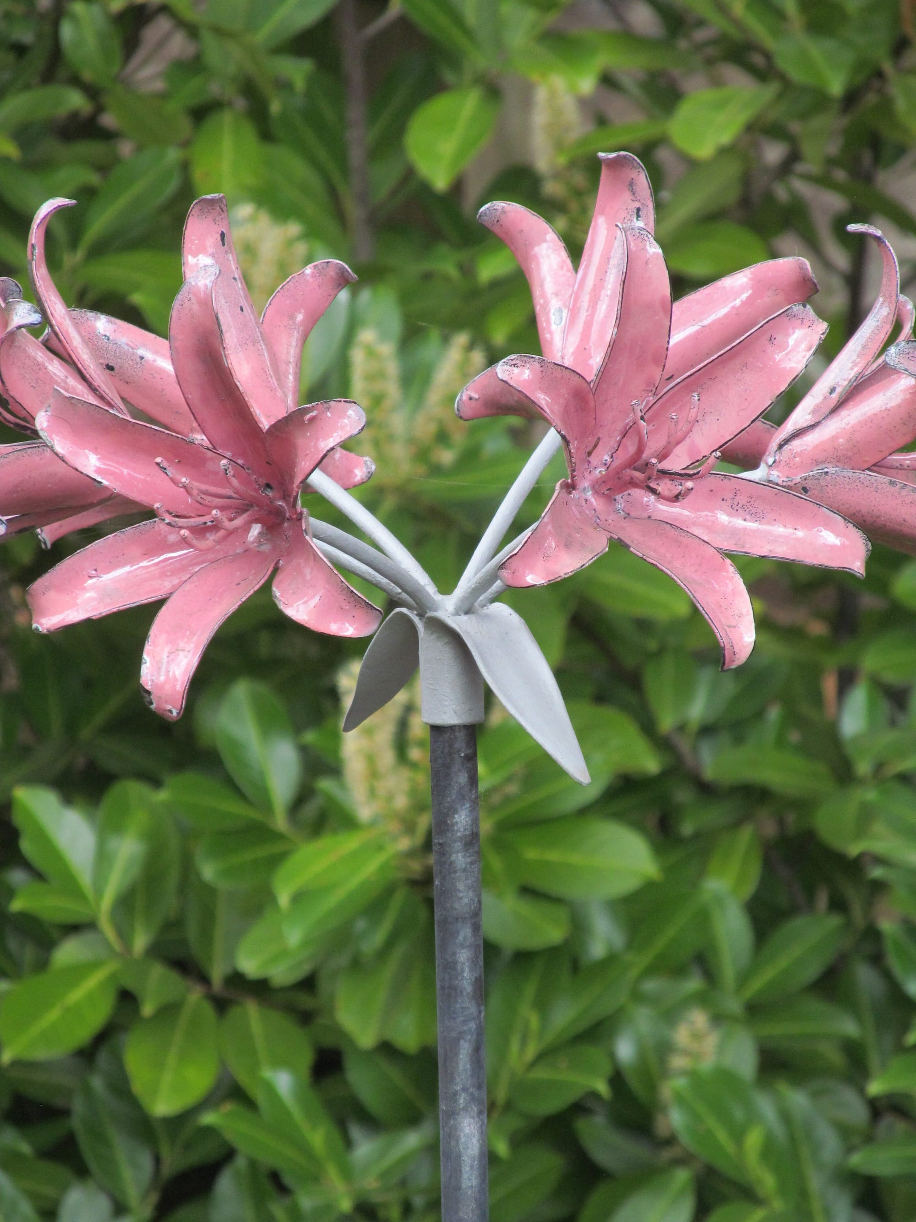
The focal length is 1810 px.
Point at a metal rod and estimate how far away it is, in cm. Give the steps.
Location: (509, 510)
Opposite edges: (455, 598), (556, 431)
Apparent span = √((556 − 455)² + (598 − 431)²) = 195 px
True span ≈ 6.8 cm
Distance from the camera = focal length × true span / apparent span = 1810 × 6.8 / 195 = 63.1 cm
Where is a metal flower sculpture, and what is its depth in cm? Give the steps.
Location: (202, 468)
Opposite edges: (176, 714), (224, 200)
Apparent span = √((224 − 176)² + (714 − 200)²) = 516 px
True span ≈ 16.5 cm
Distance from the camera = focal length × true span / apparent span = 1810 × 16.5 / 516 = 57.9 cm
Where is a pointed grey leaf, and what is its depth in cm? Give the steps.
Location: (520, 680)
Opposite edges: (475, 611), (588, 782)
Apparent span = √((588 − 475)² + (782 − 611)²) = 205 px
True span ≈ 6.8 cm
Distance from the camera = focal length × true span / apparent span = 1810 × 6.8 / 205 = 60.0 cm
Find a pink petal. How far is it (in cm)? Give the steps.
Location: (756, 521)
Opposite edges: (619, 496), (866, 545)
Apparent span = √((866 − 619)² + (545 − 496)²) = 252 px
True span ≈ 8.0 cm
Distance from the camera = focal length × true span / apparent span = 1810 × 8.0 / 252 = 57.5 cm
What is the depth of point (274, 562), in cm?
58.4
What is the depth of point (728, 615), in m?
0.561
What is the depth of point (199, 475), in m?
0.587
